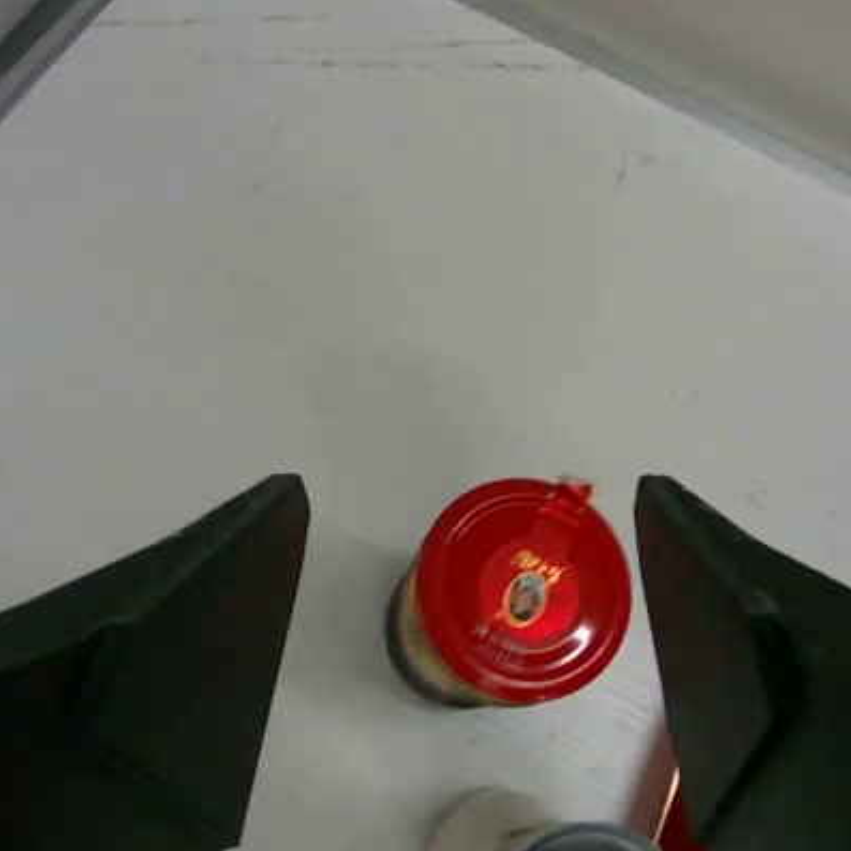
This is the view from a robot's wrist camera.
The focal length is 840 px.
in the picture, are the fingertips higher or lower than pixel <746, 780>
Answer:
higher
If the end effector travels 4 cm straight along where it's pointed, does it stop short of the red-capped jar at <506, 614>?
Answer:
no
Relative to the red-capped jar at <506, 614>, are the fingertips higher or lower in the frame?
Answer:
higher
